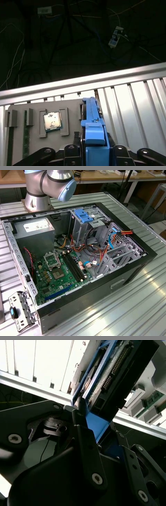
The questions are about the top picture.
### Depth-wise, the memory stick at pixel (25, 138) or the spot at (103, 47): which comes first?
the memory stick at pixel (25, 138)

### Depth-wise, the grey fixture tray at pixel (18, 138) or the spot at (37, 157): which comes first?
the spot at (37, 157)

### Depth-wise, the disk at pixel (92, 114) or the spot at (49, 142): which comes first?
the disk at pixel (92, 114)

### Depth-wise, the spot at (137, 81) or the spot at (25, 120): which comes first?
the spot at (25, 120)

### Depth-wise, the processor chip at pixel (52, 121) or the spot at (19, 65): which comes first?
the processor chip at pixel (52, 121)

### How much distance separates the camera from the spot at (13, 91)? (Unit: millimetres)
326 mm

